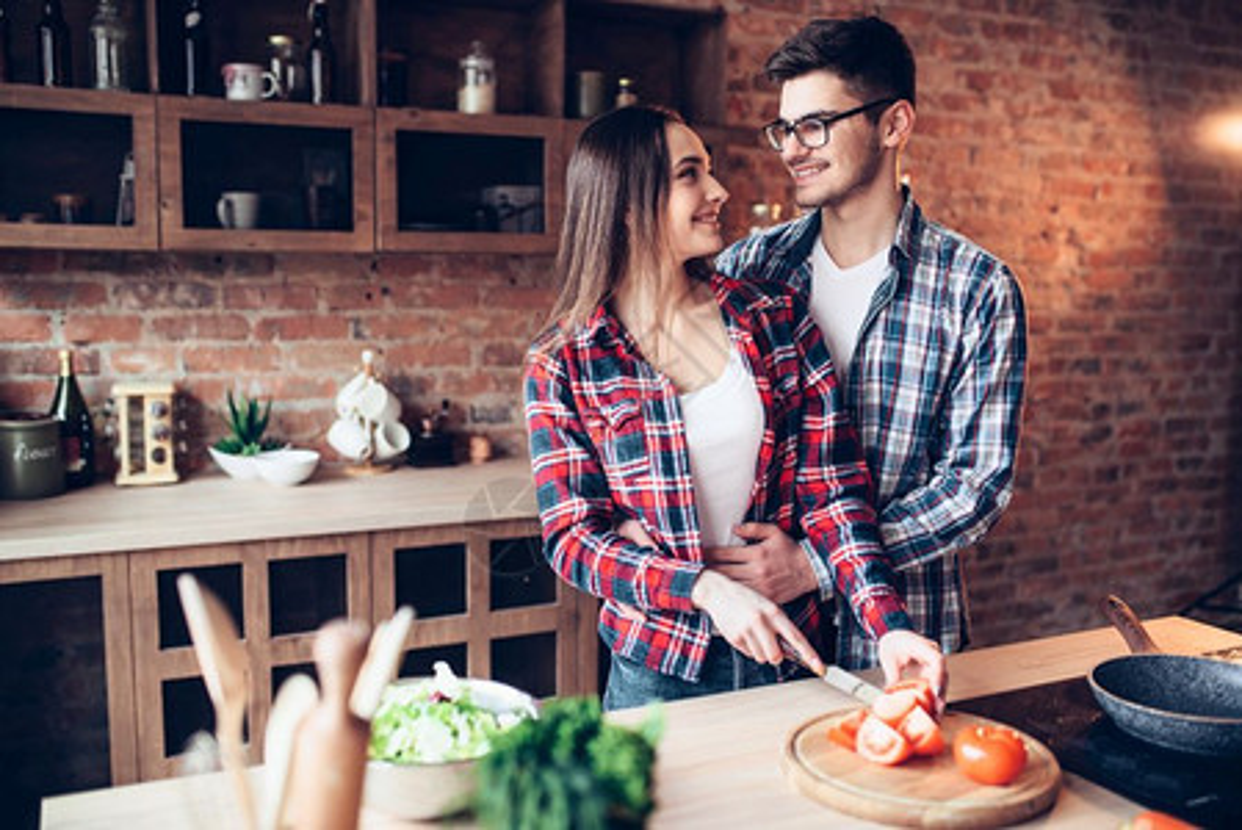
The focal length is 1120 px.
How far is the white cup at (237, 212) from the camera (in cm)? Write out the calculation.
Edge pixels: (215, 208), (260, 208)
True size ≈ 11.3 cm
Size in pixels = 260 − 215 = 45 px
Distance = focal length × true size / size in pixels = 1120 × 11.3 / 45 = 281.2 cm
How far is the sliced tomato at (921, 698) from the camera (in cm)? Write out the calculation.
Edge pixels: (887, 688), (937, 715)
True size ≈ 6.6 cm
Size in pixels = √((937 − 887)² + (715 − 688)²) = 57 px
Distance = focal length × true size / size in pixels = 1120 × 6.6 / 57 = 129.7 cm
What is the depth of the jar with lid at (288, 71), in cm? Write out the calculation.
Edge pixels: (285, 34), (288, 100)
True size ≈ 17.1 cm
Size in pixels = √((288 − 285)² + (100 − 34)²) = 66 px
Distance = focal length × true size / size in pixels = 1120 × 17.1 / 66 = 290.2 cm
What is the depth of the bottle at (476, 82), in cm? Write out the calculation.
Edge pixels: (477, 40), (474, 115)
True size ≈ 20.9 cm
Size in pixels = √((477 − 474)² + (115 − 40)²) = 75 px
Distance = focal length × true size / size in pixels = 1120 × 20.9 / 75 = 312.1 cm
